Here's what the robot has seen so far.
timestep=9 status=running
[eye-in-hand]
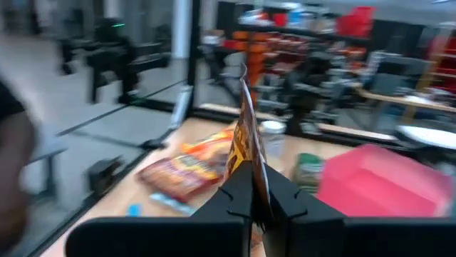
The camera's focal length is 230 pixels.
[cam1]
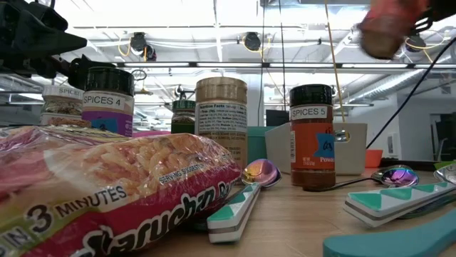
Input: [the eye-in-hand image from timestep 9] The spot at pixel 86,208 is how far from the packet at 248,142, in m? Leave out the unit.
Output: 0.38
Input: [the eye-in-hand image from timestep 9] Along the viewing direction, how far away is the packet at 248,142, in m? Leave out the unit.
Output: 0.11
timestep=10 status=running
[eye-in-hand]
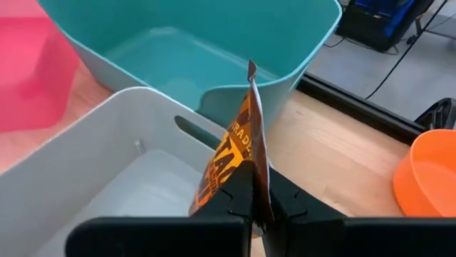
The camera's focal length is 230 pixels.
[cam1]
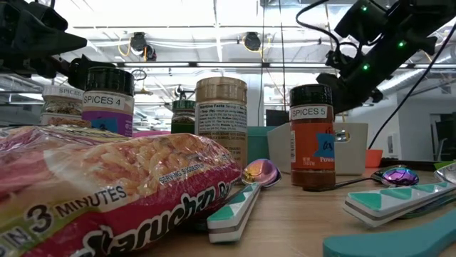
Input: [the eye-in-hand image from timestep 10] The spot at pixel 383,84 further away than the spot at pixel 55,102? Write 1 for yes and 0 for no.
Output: 1
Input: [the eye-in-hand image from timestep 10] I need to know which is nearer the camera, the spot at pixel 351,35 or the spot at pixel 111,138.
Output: spot at pixel 111,138
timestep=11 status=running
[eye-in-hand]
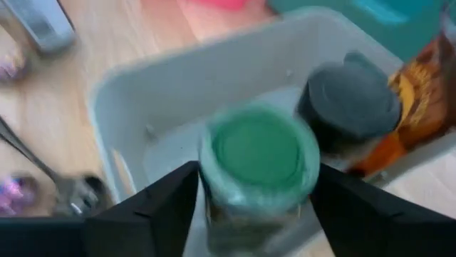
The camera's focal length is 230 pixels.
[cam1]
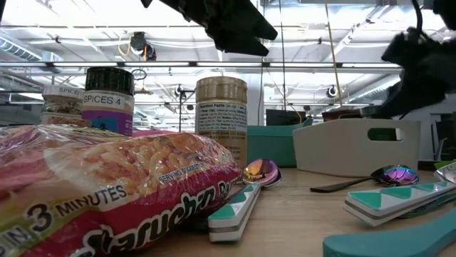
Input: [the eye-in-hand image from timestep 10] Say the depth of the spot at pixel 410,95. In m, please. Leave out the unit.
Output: 1.60
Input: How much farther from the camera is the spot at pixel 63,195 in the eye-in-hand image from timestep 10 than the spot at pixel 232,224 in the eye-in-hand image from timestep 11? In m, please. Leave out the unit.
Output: 0.09
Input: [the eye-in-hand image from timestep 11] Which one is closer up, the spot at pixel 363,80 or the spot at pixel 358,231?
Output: spot at pixel 358,231
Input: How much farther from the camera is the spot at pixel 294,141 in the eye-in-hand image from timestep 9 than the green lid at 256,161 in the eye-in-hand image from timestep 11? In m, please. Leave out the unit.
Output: 0.64
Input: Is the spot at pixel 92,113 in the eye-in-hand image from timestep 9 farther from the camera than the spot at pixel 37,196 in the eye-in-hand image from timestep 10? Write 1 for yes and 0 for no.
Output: 1
